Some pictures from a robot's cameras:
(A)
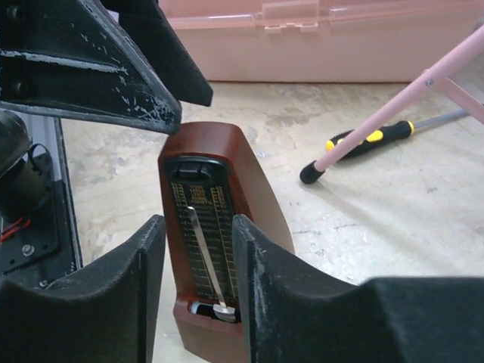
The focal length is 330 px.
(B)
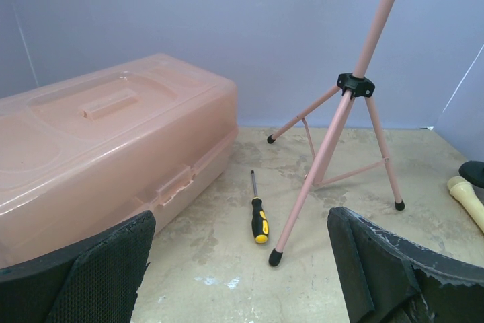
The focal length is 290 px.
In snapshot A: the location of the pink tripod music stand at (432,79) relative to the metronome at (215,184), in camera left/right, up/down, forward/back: 6.7 inches right, 3.2 inches up and 3.5 inches forward
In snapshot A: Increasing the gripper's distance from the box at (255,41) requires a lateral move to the left.
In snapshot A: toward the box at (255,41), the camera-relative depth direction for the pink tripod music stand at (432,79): farther
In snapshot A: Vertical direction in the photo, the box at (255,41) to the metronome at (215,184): down.
